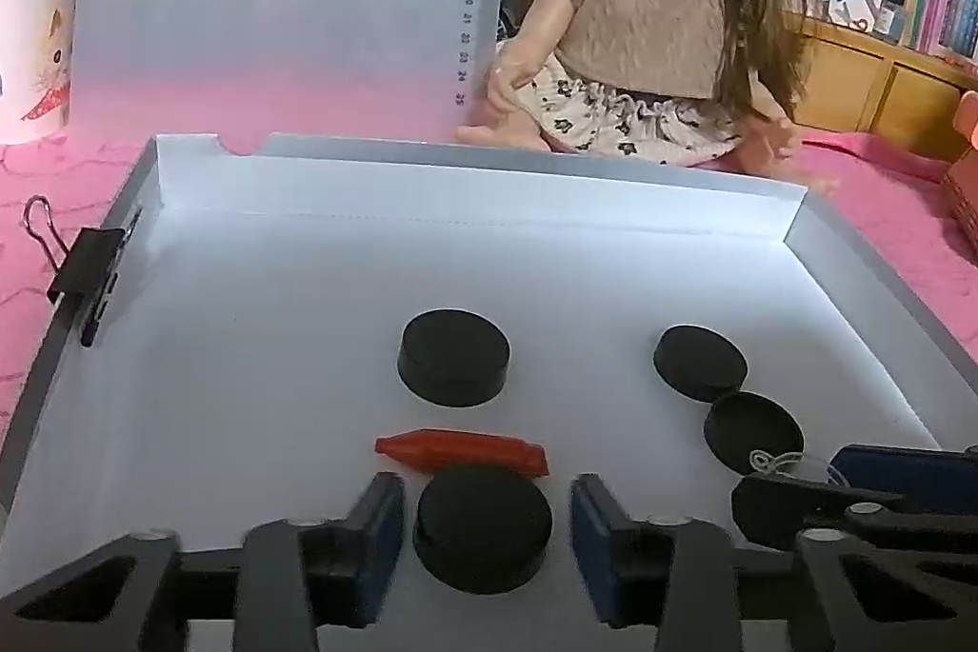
Find the true width of the black round cap @ (455, 356).
Answer: 3.2cm
Where along the depth axis is the black round cap @ (455, 356), counting from the camera?
Answer: 21.1cm
